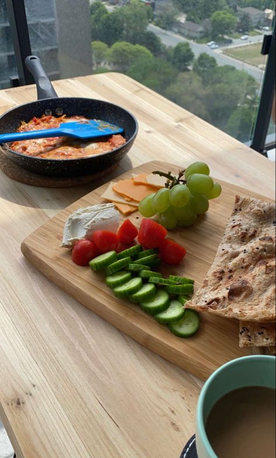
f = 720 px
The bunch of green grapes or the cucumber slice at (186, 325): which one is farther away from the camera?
the bunch of green grapes
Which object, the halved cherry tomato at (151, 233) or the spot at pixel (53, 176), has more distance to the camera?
the spot at pixel (53, 176)
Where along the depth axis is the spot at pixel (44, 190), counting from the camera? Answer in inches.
35.7 inches
